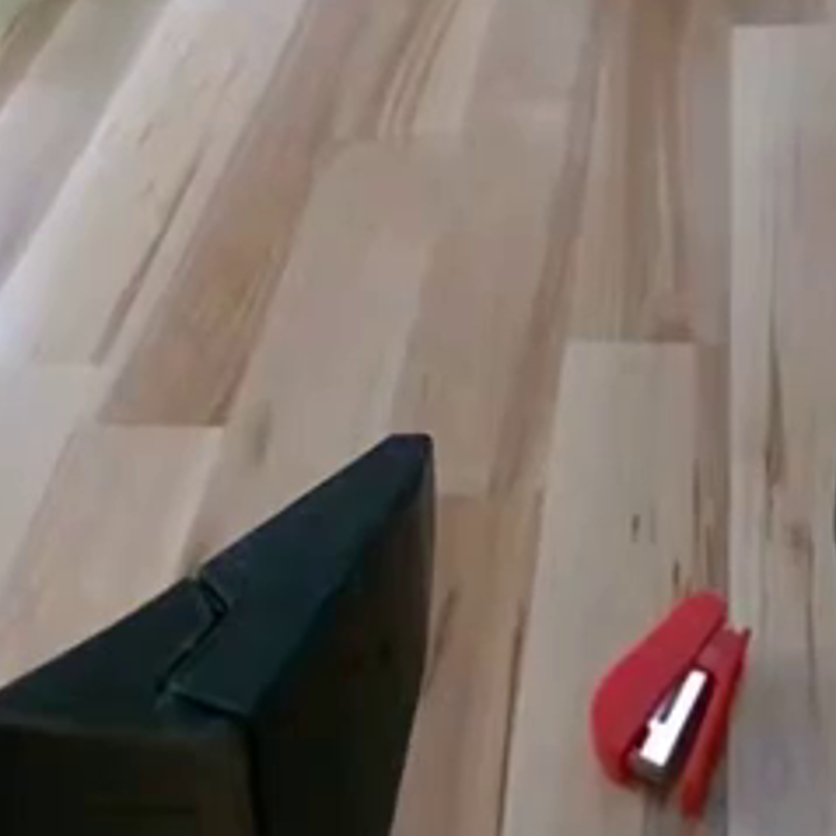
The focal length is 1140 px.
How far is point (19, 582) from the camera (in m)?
0.278
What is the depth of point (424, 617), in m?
0.100
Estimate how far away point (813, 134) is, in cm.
35.5
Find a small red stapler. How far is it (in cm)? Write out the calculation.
Pixel: (666, 687)
Endpoints: (639, 781), (701, 595)
Apparent size = √((701 - 639)² + (781 - 595)²) = 196 px
Actual size ≈ 3.8 cm
Distance from the camera = focal length · actual size / apparent size = 1140 · 3.8 / 196 = 22.1 cm
